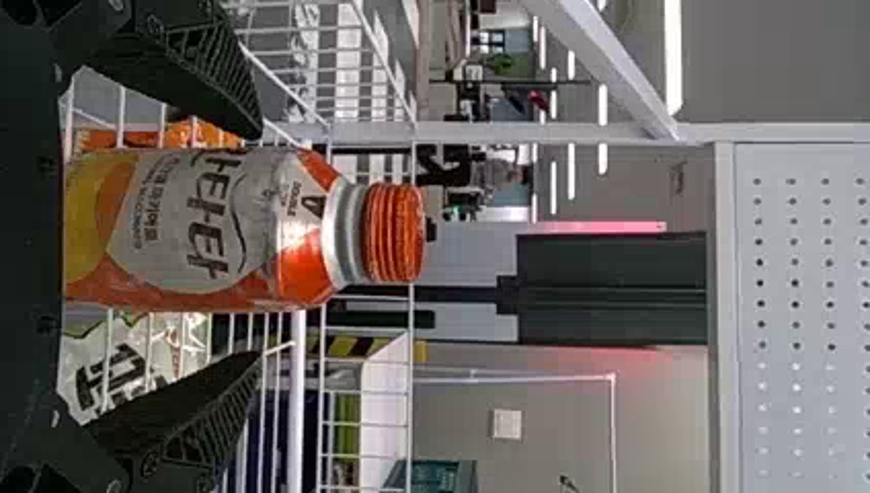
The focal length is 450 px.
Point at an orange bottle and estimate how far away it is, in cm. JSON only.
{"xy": [224, 231], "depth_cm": 14.3}
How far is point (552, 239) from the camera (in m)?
1.328
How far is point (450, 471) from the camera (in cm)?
131.0
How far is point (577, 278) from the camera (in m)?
1.284
